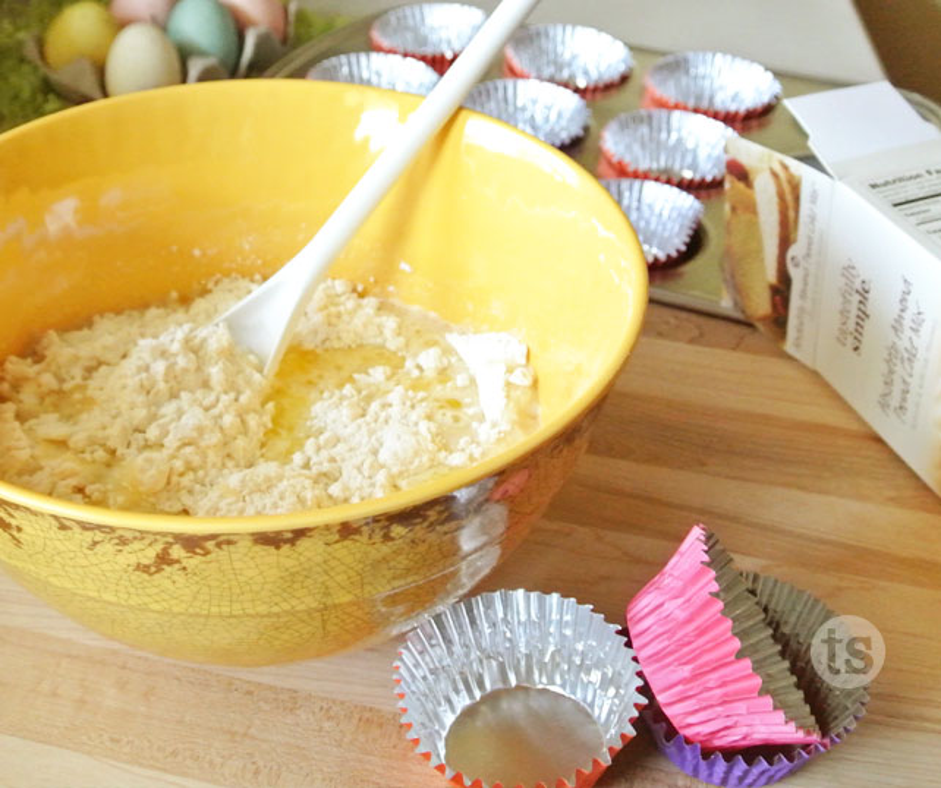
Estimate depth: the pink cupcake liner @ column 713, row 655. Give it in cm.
51.3 centimeters
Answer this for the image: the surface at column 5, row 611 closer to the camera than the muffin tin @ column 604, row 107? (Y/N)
Y
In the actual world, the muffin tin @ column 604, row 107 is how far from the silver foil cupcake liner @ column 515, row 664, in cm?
37.0 centimeters
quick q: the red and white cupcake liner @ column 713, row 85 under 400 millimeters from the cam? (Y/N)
N
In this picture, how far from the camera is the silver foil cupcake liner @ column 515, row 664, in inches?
21.6 inches
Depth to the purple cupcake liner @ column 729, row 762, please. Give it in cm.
51.6 centimeters
